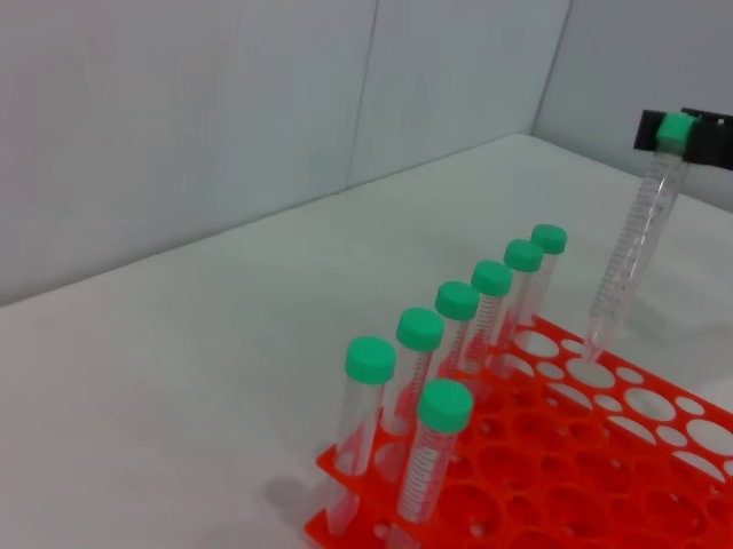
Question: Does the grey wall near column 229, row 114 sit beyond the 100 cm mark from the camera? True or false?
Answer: False

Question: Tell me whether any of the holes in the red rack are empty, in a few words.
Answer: Yes, many are empty.

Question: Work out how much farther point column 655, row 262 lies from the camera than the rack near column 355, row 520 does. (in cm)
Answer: 34.5 cm

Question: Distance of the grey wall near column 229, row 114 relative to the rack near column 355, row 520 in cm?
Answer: 33.8 cm

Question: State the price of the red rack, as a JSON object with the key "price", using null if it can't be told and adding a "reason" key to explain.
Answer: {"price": null, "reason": "The price of the rack can't be told from the photo."}

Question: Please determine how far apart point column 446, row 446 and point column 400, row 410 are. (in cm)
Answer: 5.8 cm

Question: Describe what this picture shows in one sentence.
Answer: Clear tubes with green caps stand in a red rack on a white surface, while a black gripper holds another capped tube above the rack.

